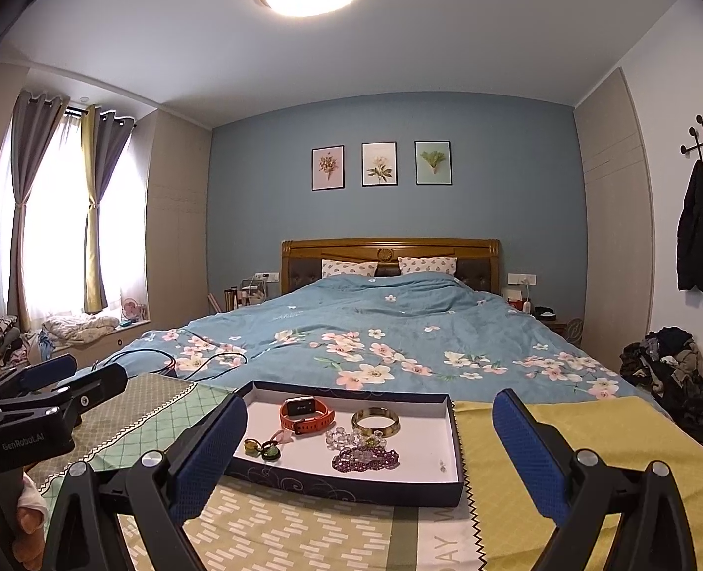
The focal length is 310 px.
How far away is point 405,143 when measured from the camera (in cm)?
234.9

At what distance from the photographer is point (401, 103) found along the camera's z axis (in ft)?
7.62

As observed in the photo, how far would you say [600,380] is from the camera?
0.57 metres

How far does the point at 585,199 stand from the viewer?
1.99 m

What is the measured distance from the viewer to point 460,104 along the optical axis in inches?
86.36

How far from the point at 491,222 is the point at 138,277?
9.767ft

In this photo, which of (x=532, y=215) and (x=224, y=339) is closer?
(x=224, y=339)

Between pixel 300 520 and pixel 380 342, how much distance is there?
80.0cm

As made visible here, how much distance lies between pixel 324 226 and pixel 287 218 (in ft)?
1.18

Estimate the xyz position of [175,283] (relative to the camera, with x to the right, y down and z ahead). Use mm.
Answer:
(-1626, -51, 2470)

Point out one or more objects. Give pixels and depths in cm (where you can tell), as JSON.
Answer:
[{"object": "yellow cloth", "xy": [589, 444]}, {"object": "orange watch", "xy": [307, 414]}, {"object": "gold bangle", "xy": [375, 422]}, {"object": "dark blue tray", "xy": [347, 486], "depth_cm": 22.4}]

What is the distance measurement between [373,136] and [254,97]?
1157 mm

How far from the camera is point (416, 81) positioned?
2115mm

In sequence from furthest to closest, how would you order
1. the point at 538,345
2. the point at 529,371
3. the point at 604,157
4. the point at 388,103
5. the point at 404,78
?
1. the point at 388,103
2. the point at 404,78
3. the point at 604,157
4. the point at 538,345
5. the point at 529,371

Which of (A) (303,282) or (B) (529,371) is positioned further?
(A) (303,282)

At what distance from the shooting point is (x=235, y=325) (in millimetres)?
1314

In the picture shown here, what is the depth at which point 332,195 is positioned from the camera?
253.9cm

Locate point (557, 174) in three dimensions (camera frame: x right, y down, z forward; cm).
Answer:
(172.2, -99.6, 203.7)
